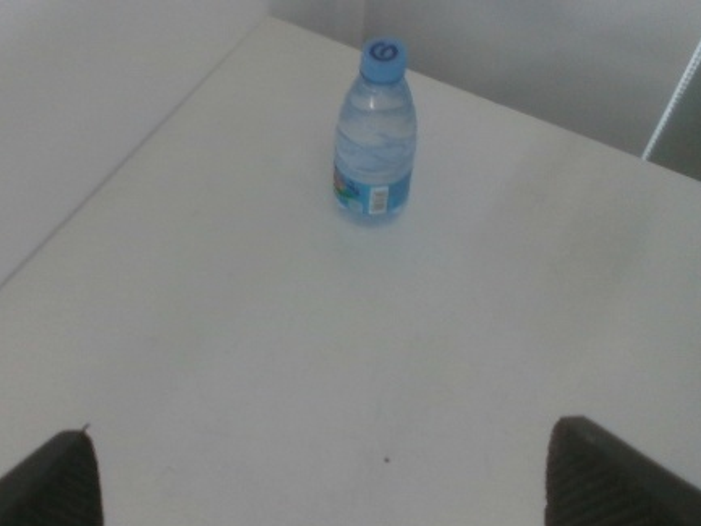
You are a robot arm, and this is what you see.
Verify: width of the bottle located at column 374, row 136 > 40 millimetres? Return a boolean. true
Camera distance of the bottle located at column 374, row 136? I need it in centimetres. 53.5
